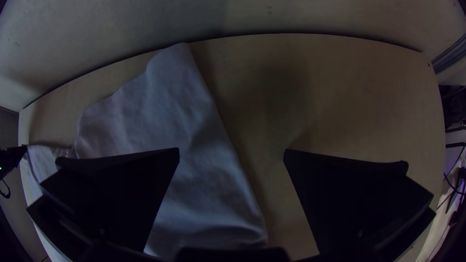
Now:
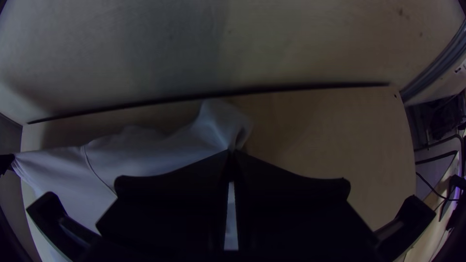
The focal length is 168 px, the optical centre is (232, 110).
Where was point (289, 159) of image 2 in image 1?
[345, 119]
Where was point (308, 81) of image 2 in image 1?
[353, 26]
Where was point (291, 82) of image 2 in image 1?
[336, 23]
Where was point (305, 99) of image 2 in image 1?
[353, 44]
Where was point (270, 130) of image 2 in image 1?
[319, 77]
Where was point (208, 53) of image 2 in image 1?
out of view
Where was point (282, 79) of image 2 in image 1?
[326, 17]
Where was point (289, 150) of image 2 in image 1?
[344, 106]
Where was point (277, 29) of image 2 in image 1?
out of view
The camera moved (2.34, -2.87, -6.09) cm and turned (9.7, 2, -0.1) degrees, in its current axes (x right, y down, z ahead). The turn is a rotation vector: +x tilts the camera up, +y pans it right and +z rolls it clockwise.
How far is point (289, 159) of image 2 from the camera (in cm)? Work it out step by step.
Same point in image 1: (345, 119)
Lens distortion: too large to triangulate
Depth ≈ 17.5 cm
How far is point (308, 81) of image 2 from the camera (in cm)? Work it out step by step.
Same point in image 1: (353, 26)
Lens distortion: too large to triangulate
Depth ≈ 20.6 cm
